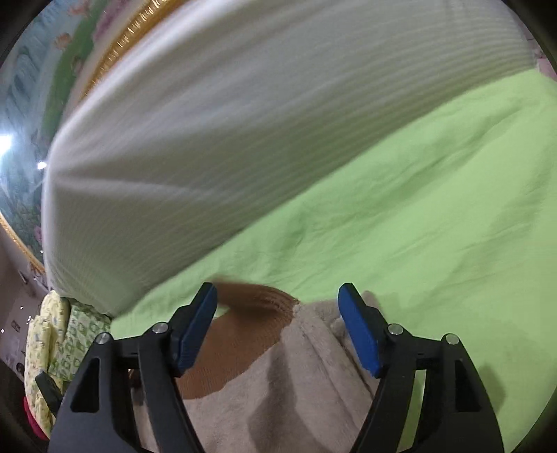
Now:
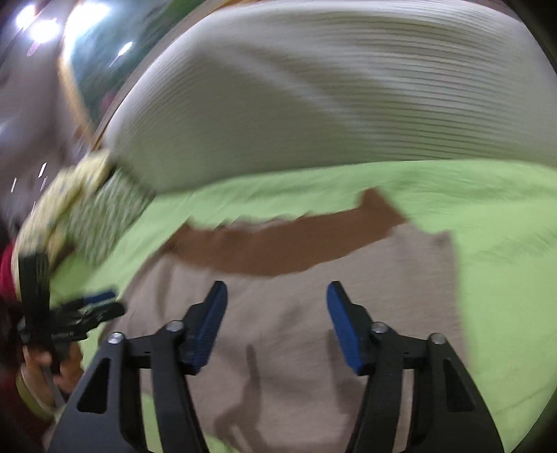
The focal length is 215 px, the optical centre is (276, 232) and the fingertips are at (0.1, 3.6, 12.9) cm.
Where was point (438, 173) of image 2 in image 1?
[336, 196]
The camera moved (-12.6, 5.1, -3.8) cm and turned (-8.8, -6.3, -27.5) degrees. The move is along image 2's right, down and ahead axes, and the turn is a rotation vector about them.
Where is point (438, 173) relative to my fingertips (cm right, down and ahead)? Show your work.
Same point in image 1: (336, 196)
Lens distortion: too large to triangulate
Estimated depth ≈ 22.4 cm
Right of the camera ≈ 22.2 cm
Down from the camera ≈ -8.0 cm
Offset = (right, down, depth) - fingertips = (22.2, -8.0, 22.4) - (0.1, 3.6, 12.9) = (22.1, -11.6, 9.5) cm
Would the fingertips close on that exact spot? no
